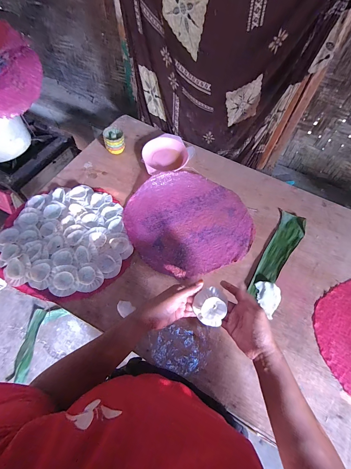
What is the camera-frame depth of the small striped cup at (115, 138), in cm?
74.0
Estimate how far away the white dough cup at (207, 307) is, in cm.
45.9
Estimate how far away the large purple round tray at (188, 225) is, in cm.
64.6
